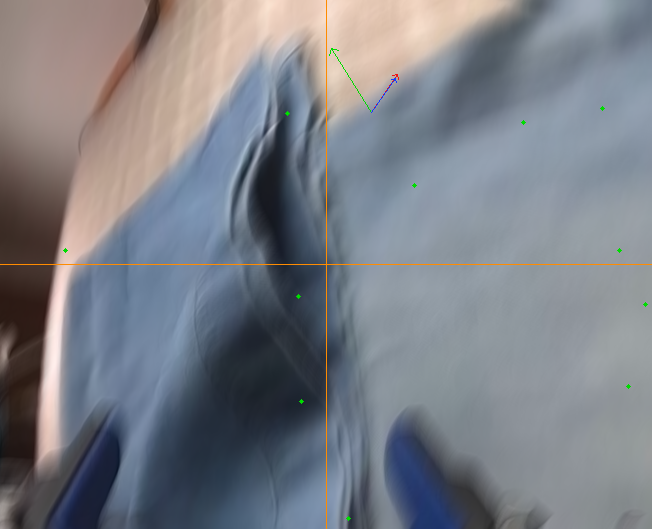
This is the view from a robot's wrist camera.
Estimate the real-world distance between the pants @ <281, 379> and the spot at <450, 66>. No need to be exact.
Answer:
My estimate is 11 cm.
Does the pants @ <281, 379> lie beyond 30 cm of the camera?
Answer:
no
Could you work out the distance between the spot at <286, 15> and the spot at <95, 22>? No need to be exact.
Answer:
Close to 43 cm.
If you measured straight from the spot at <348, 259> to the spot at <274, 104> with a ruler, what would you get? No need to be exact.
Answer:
It comes to 8 cm.
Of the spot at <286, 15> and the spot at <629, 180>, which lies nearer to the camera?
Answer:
The nearer one is the spot at <629, 180>.
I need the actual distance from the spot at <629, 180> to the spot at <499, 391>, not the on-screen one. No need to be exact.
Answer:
Around 6 cm.
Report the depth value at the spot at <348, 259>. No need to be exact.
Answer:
15 cm or so.
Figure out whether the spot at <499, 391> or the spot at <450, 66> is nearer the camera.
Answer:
The spot at <499, 391> is the nearer one.
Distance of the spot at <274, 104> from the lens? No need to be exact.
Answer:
Close to 18 cm.
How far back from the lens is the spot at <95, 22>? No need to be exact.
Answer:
Roughly 48 cm from the viewpoint.
